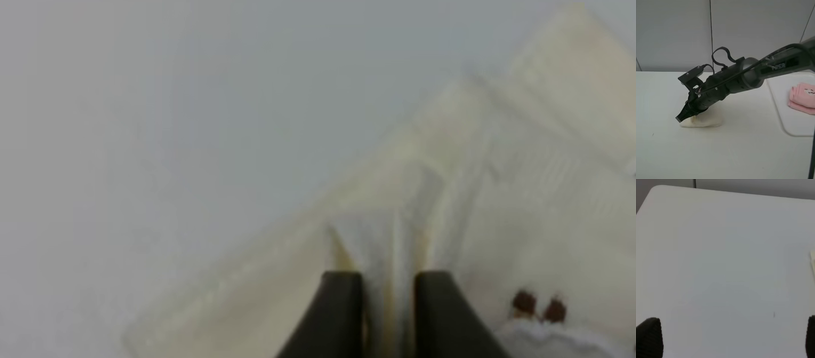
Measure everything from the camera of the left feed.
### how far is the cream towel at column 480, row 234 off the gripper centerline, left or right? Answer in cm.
About 2.5cm to the right, I think.

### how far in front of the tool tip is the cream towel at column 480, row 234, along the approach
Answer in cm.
About 4.0cm.

